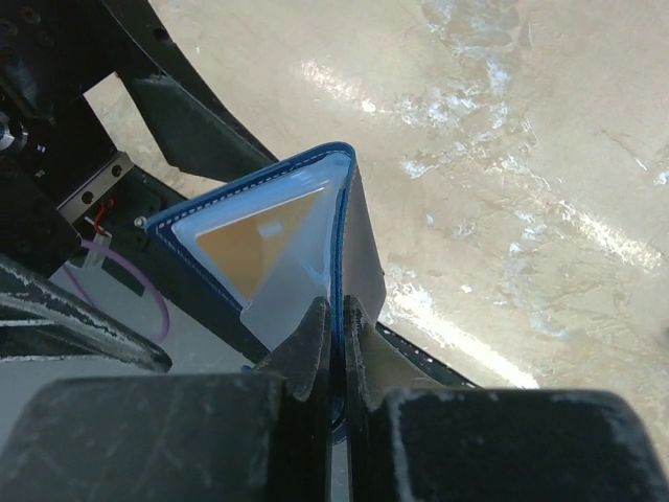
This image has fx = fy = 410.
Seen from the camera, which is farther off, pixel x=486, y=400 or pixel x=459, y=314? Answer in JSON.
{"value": "pixel x=459, y=314"}

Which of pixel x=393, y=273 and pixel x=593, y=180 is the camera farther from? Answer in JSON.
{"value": "pixel x=393, y=273"}

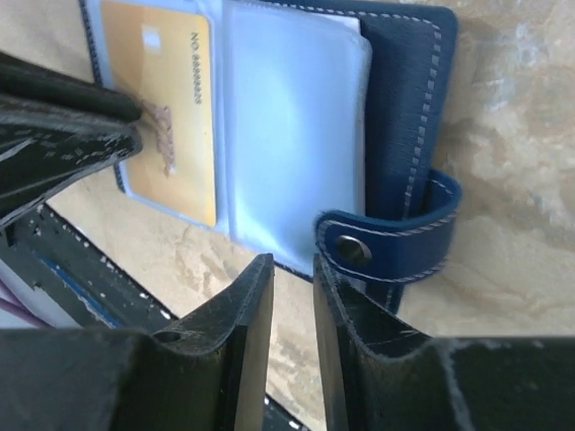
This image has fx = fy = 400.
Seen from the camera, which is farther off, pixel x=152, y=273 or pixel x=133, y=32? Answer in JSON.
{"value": "pixel x=152, y=273"}

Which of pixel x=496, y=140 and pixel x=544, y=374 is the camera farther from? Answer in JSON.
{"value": "pixel x=496, y=140"}

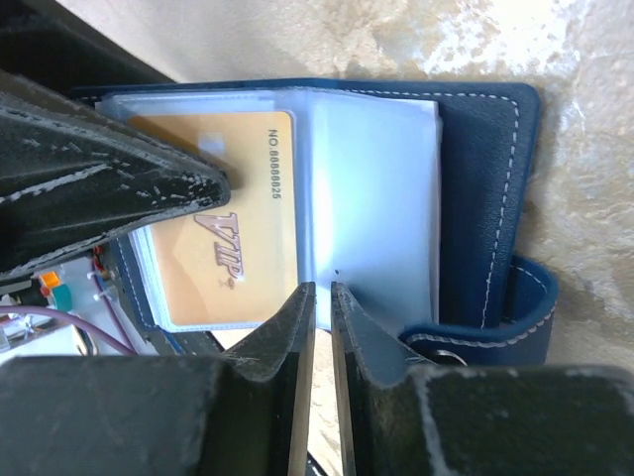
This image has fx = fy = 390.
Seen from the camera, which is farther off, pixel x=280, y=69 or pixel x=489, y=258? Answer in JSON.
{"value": "pixel x=280, y=69"}

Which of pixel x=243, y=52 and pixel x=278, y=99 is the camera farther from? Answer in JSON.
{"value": "pixel x=243, y=52"}

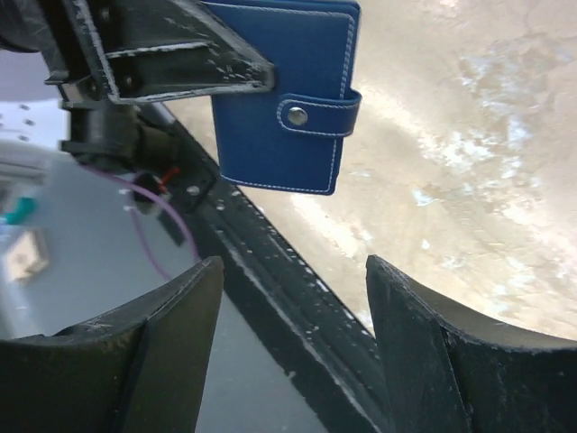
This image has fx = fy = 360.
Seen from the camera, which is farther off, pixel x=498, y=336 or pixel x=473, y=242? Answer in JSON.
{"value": "pixel x=473, y=242"}

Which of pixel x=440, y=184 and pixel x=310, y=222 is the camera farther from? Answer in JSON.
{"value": "pixel x=310, y=222"}

